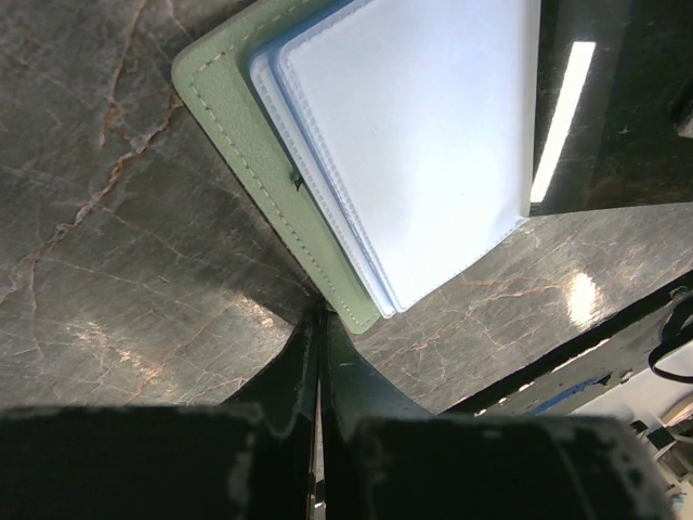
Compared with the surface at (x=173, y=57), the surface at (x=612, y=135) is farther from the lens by 3.8 cm.
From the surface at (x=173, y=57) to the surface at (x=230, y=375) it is 10.4 cm.
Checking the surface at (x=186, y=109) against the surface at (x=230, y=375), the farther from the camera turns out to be the surface at (x=230, y=375).
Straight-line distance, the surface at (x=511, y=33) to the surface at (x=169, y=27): 6.5 cm.
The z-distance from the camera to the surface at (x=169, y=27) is 7.5 cm.
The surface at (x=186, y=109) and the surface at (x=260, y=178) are 1.9 cm apart.
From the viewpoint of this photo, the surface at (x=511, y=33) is 9.4 cm away.
